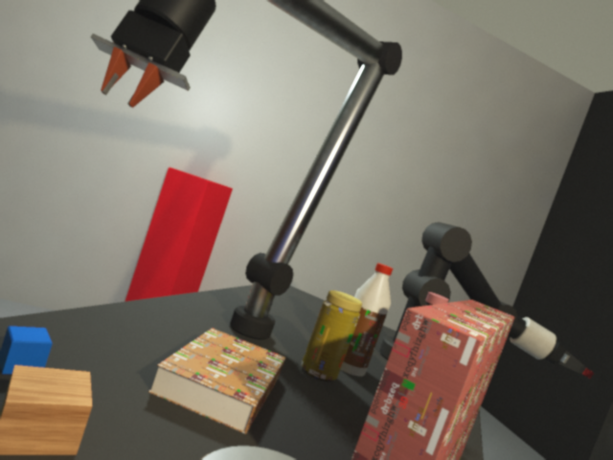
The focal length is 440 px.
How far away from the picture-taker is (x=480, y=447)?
65.5 centimetres

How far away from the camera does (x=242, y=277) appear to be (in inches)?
108.48

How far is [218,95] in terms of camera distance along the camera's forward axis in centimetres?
254.1

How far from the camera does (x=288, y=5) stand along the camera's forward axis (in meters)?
0.643

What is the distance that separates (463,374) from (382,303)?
1.437ft

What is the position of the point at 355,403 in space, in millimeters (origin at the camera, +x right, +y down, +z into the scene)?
(73, 257, 654)

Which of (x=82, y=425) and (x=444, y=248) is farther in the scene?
(x=444, y=248)

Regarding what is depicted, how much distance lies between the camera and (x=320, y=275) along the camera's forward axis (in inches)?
114.23

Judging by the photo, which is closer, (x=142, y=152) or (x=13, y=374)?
(x=13, y=374)

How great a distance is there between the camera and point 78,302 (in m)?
2.507

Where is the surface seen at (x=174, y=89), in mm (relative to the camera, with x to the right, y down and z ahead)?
(-734, -782, 2470)

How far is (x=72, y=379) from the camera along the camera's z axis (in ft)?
1.277

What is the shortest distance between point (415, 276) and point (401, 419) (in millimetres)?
625

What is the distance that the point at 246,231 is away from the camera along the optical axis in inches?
106.90

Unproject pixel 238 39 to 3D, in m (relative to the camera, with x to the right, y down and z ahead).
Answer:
(-0.385, -1.083, 2.523)

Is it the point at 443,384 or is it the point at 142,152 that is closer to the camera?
the point at 443,384

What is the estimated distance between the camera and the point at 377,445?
0.351m

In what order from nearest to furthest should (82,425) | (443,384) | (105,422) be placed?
1. (443,384)
2. (82,425)
3. (105,422)

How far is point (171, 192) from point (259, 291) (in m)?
1.847

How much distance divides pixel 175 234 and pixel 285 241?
1799mm

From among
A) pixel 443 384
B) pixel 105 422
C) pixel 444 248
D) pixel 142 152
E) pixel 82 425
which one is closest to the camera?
pixel 443 384

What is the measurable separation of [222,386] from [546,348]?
0.883m

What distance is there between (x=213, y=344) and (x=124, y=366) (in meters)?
0.116
